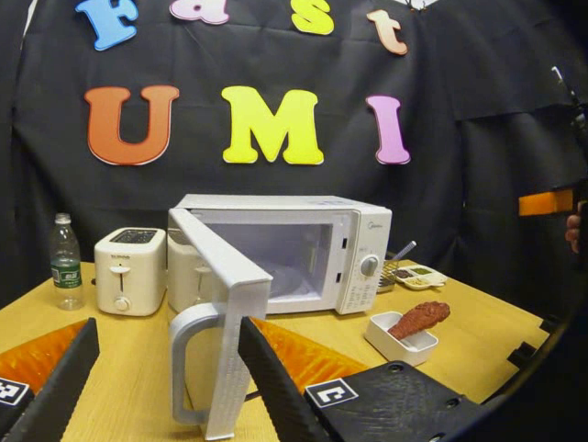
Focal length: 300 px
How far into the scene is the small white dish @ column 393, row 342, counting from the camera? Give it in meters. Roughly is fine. 0.41 m
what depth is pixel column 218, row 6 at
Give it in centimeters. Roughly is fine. 77 cm
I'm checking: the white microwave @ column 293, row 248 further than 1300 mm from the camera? nope
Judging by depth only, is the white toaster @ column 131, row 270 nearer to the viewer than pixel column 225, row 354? nope
